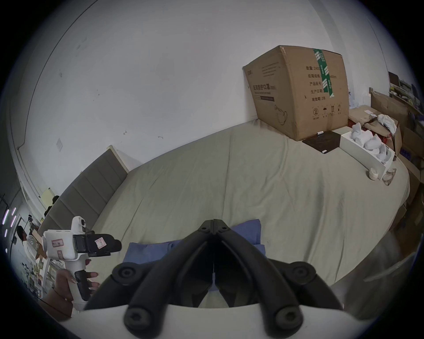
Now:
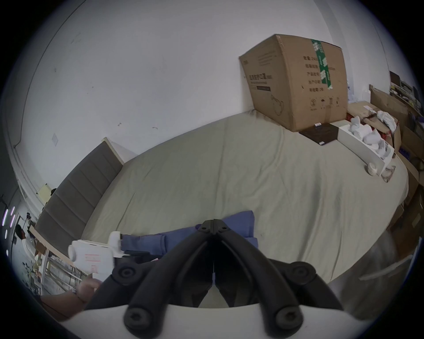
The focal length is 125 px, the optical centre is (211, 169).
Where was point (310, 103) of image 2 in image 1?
[313, 112]
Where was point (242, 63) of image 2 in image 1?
[246, 73]
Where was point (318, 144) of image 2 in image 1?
[321, 152]
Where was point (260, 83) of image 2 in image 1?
[264, 94]
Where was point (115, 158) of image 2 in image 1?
[120, 166]
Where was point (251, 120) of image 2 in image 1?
[255, 129]
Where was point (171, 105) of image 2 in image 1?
[176, 115]
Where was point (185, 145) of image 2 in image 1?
[191, 155]
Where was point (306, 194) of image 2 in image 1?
[310, 202]
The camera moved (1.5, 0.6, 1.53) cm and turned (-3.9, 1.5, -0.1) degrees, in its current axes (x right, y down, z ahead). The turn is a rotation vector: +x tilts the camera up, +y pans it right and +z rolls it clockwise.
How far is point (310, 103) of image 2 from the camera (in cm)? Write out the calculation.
Same point in image 1: (313, 112)
Lens distortion: too large to triangulate
Estimated depth ≈ 44.6 cm
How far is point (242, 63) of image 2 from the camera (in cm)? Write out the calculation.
Same point in image 1: (246, 73)
Lens distortion: too large to triangulate
Estimated depth ≈ 76.6 cm
